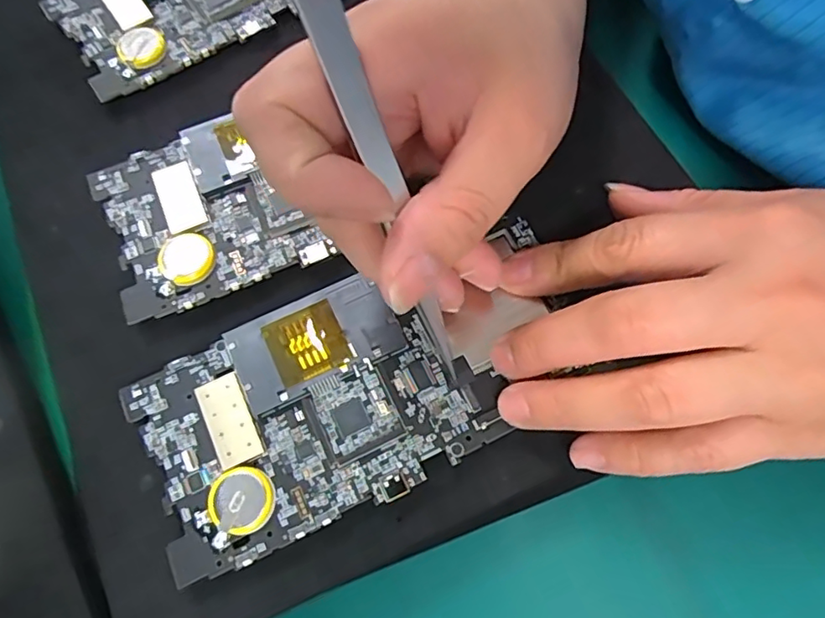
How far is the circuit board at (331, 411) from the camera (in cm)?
19.3
